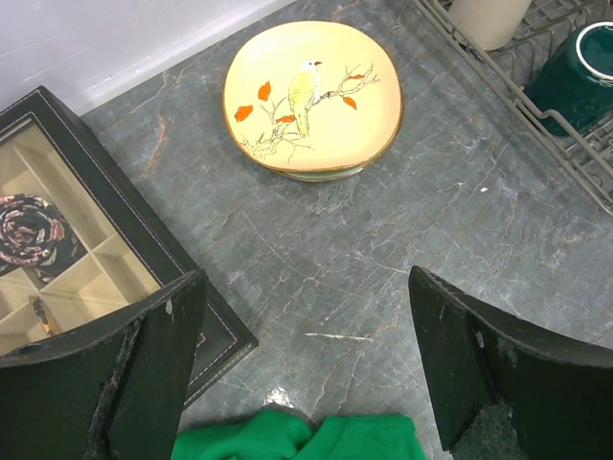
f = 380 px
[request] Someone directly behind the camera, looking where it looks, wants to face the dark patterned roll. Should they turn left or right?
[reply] Left.
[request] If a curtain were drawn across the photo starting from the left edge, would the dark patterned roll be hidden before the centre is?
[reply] Yes.
